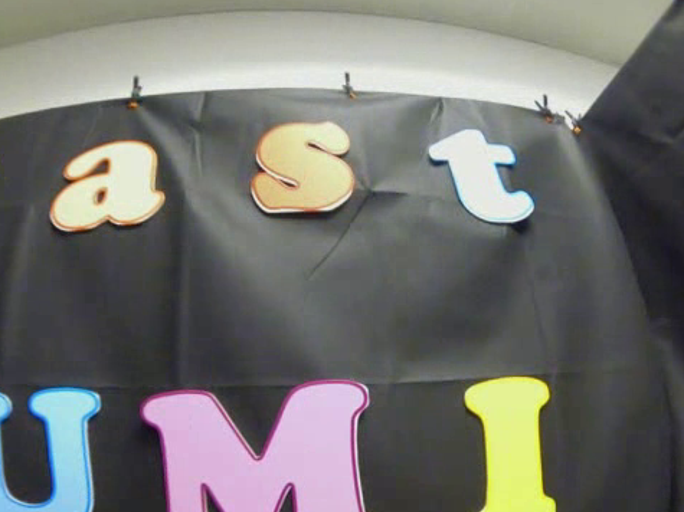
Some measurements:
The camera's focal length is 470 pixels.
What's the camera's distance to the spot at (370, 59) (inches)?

Approximately 78.7in.

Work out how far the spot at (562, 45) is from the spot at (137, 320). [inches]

Approximately 127.8in.

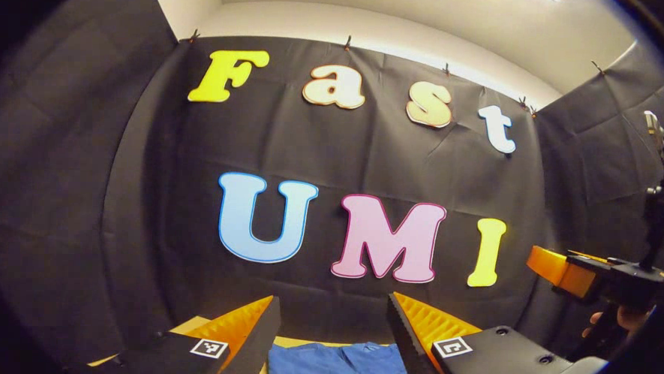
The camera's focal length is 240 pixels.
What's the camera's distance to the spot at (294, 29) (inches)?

Approximately 37.3in.

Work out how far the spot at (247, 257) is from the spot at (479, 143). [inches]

Approximately 37.8in.

